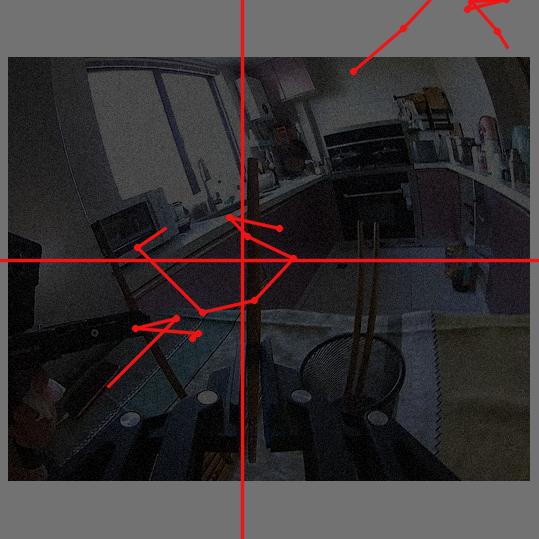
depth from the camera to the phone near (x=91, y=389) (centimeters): 33.9
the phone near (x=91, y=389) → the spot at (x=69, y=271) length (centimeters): 27.9
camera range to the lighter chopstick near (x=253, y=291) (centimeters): 11.2
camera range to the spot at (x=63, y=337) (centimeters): 10.7
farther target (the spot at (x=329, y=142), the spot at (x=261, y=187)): spot at (x=329, y=142)
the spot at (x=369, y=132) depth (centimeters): 214.5
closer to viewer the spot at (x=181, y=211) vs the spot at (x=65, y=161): spot at (x=65, y=161)
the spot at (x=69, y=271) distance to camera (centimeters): 44.1
